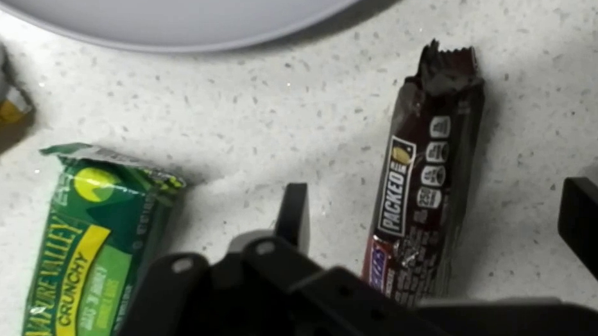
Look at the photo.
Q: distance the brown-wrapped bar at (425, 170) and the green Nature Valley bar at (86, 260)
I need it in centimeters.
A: 13.6 centimeters.
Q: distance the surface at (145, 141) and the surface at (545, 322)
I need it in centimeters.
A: 16.1 centimeters.
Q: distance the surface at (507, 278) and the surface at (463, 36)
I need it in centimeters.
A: 10.1 centimeters.
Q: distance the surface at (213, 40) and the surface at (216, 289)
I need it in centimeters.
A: 9.3 centimeters.
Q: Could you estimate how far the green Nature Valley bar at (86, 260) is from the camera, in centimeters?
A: 19.5 centimeters.
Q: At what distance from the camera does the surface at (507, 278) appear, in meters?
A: 0.189 meters.
